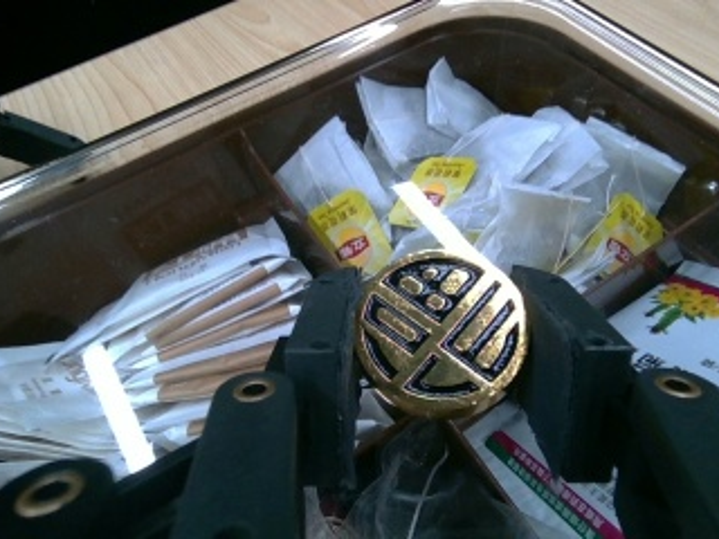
* **depth margin the round gold-and-black knob at pixel [441, 335] over point [645, 418]:** 0.023 m
* **closest between point [499, 174] and point [389, 279]:** point [389, 279]
* **point [239, 70] depth from viewpoint:** 0.308 m
* **point [654, 142] depth from viewpoint:** 0.169 m
* **point [389, 151] observed depth:** 0.188 m
* **lens-to-point [589, 236] distance:** 0.166 m
